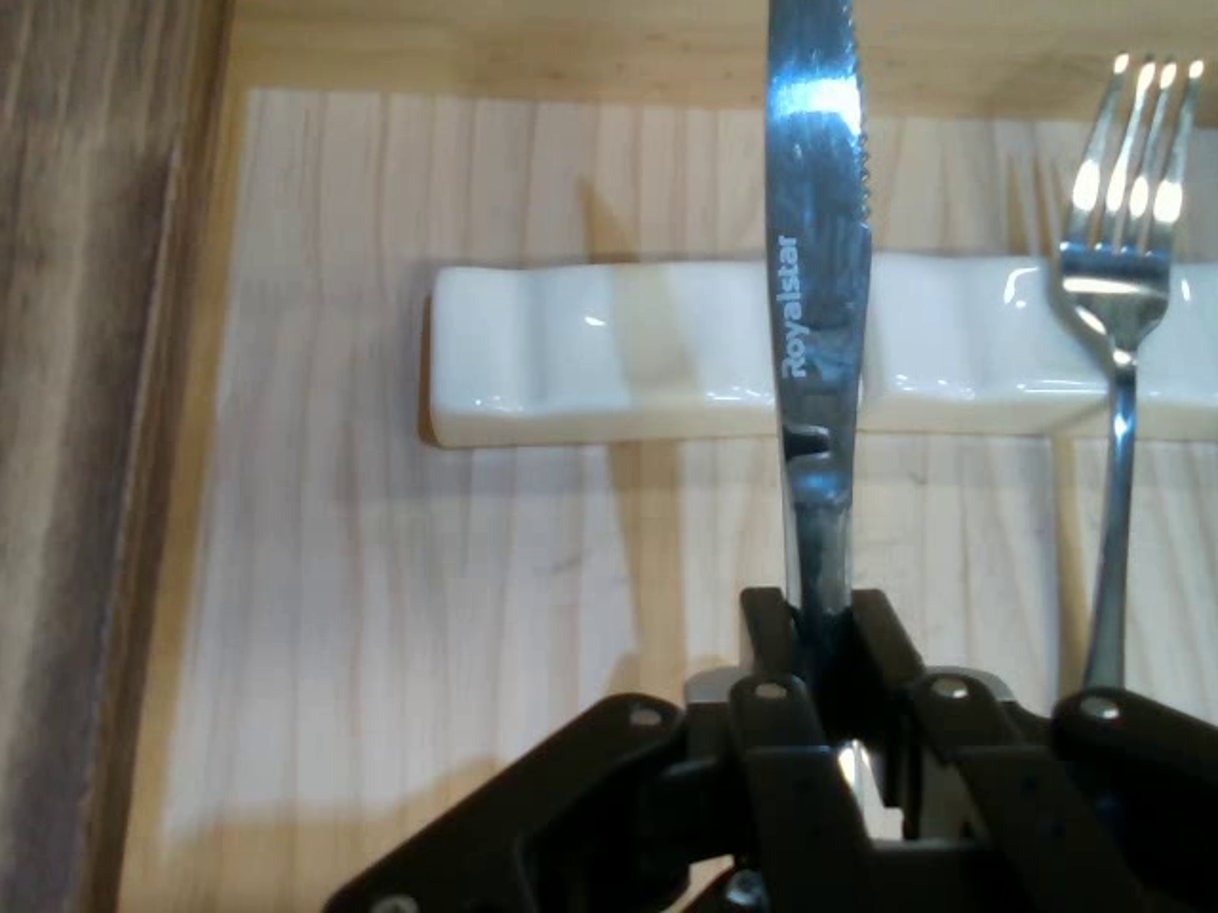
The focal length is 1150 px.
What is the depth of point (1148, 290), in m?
0.281
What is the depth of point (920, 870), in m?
0.104
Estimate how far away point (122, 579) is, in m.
0.169
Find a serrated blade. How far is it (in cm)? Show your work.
Location: (819, 236)
Endpoints: (772, 312), (865, 310)
Size in pixels = √((865 − 772)² + (312 − 310)²) = 93 px
Physical size ≈ 1.3 cm
Distance = focal length × physical size ÷ size in pixels = 1150 × 1.3 ÷ 93 = 16.1 cm
